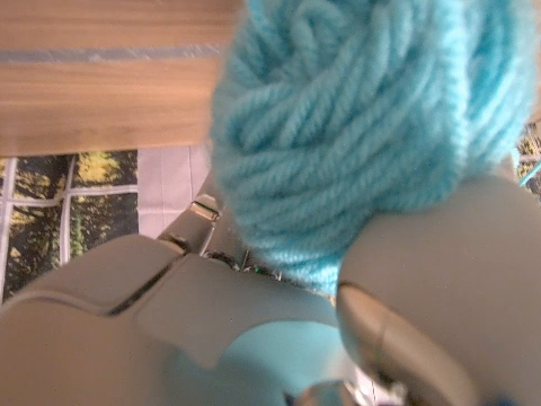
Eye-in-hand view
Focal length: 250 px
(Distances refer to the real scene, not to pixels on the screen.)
Query: Find the distance between the point at (73, 109) and the point at (73, 113). Tell me briefly.
Result: Just about 1.1 centimeters.
Query: Find the distance between the point at (23, 158) and the point at (87, 115). Tell me briefly.
Result: Just about 23.2 centimeters.
Query: Find the distance between the point at (89, 77) and the point at (12, 90). Tell me briefly.
Result: Just about 10.4 centimeters.
Query: Work out how far the point at (23, 158) is from the camera's viewpoint. Tell me briefly.
Result: 53.8 centimeters, roughly.
Query: Identify the one closer to the camera: the point at (73, 109) or the point at (89, 77). Tell me briefly.
Result: Closer: the point at (89, 77)
